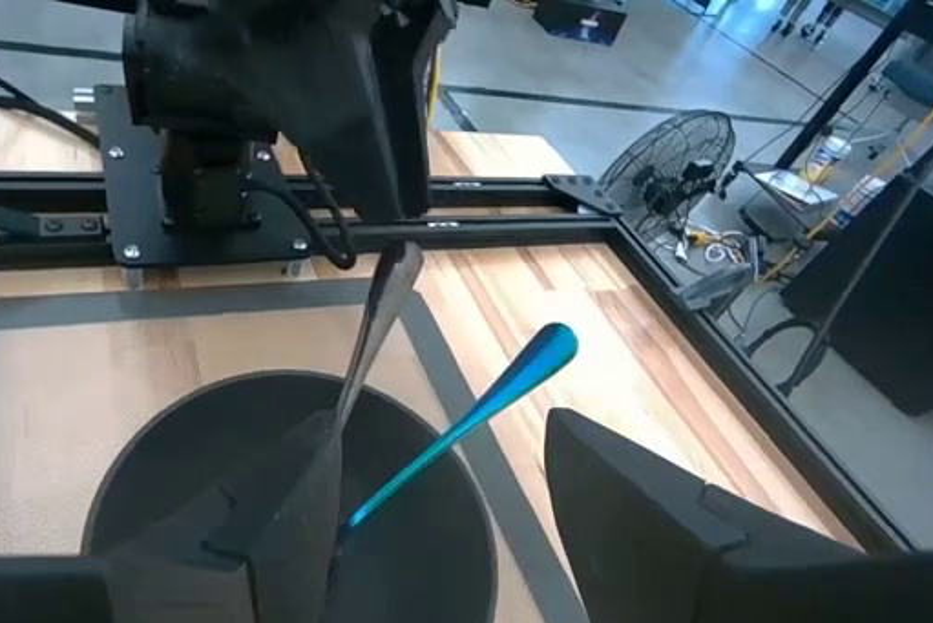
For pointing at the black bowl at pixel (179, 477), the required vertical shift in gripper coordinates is down.
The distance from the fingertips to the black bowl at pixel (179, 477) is 0.172m.
